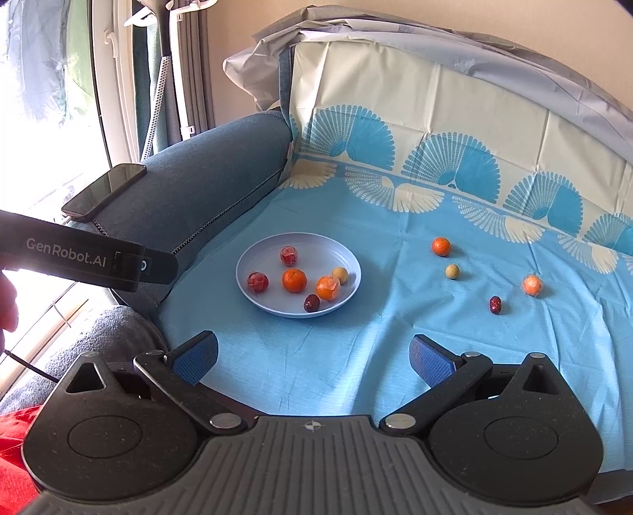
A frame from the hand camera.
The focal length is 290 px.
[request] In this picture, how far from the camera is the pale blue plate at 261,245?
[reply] It's roughly 51.9cm from the lens.
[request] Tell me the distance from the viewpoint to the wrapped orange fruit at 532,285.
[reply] Maybe 45.2cm.
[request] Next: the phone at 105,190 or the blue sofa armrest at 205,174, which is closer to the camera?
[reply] The phone is closer to the camera.
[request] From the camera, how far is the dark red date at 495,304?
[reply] I'd say 42.5cm.
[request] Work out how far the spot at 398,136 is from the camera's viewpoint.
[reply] Looks like 70.7cm.
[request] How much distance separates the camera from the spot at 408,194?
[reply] Close to 72.2cm.
